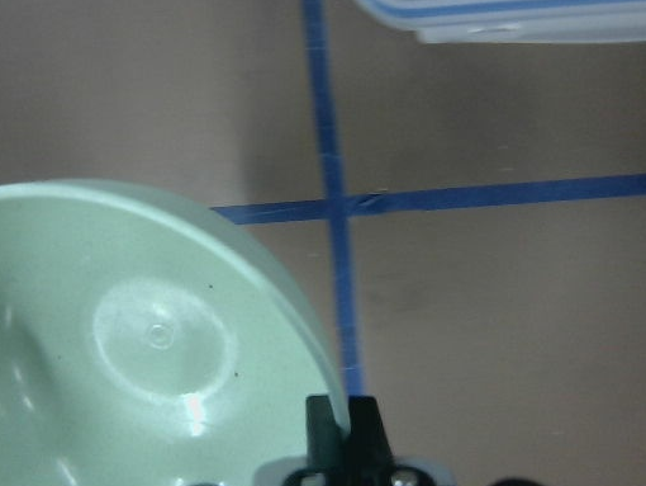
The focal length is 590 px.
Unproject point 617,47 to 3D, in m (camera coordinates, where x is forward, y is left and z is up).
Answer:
(0.262, -0.130, 0.086)

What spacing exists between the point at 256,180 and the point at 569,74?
0.152m

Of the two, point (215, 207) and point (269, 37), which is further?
point (215, 207)

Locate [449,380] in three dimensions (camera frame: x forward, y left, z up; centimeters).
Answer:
(30.1, -6.3, -6.9)

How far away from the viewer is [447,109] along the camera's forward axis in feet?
0.899

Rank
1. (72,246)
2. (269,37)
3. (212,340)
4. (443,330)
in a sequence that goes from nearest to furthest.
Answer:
(72,246), (212,340), (269,37), (443,330)

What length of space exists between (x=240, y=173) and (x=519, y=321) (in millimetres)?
155

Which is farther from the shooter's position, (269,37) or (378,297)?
(378,297)

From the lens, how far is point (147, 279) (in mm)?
207

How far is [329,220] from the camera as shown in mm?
291

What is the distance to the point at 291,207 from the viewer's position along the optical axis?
291 millimetres

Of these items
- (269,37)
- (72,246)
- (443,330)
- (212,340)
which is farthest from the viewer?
(443,330)

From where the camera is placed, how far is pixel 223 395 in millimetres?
212

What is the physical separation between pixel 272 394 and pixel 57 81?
0.198 metres

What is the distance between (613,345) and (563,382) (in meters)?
0.030

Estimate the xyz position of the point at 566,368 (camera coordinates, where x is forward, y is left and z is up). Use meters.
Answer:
(0.294, -0.119, -0.061)

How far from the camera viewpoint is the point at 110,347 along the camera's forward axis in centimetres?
21.6

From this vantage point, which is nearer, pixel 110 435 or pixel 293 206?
pixel 110 435

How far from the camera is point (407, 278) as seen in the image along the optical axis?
0.961 feet

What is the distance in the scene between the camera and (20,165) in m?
0.299

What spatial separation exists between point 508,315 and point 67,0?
0.264m

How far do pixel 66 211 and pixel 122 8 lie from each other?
14.3 centimetres

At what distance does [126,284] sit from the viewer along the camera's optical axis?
0.208m
